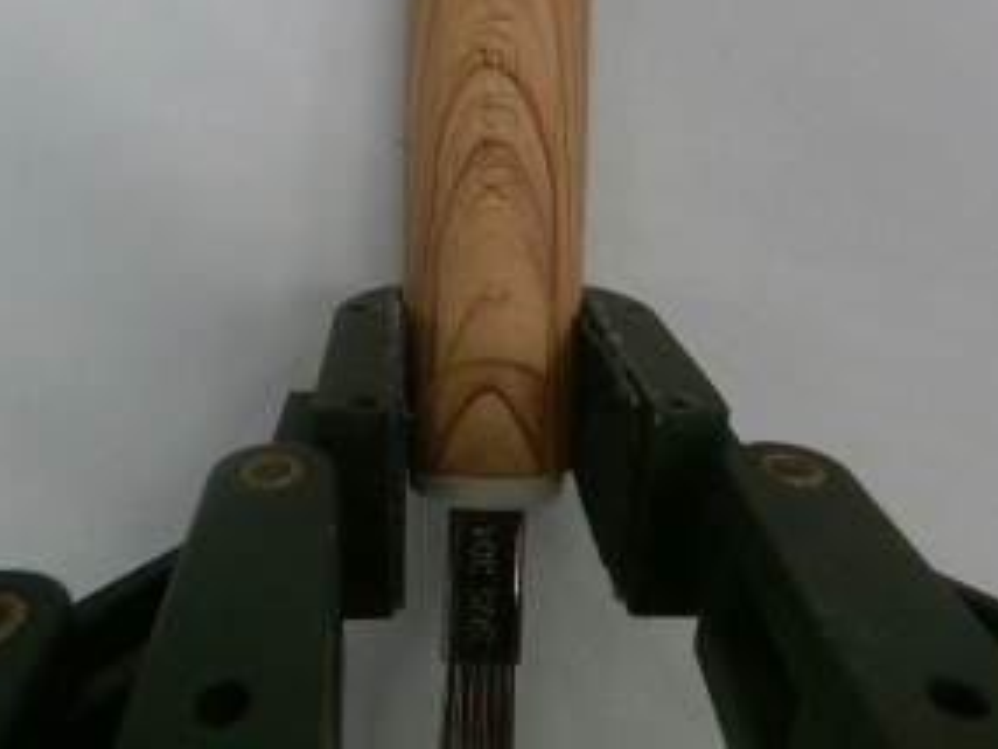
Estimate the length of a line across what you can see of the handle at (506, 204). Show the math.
True size ≈ 2.0 cm
Edges: (408, 203), (584, 205)
Apparent size = sqrt((584 - 408)^2 + (205 - 203)^2) = 176 px
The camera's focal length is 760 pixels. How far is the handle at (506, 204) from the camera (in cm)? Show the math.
Depth = focal length * true size / apparent size = 760 * 2.0 / 176 = 8.6 cm
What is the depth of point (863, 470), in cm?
11.4
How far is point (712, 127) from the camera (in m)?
0.11
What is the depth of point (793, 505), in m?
0.07
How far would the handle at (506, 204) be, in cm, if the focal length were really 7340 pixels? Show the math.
Depth = focal length * true size / apparent size = 7340 * 2.0 / 176 = 83.4 cm
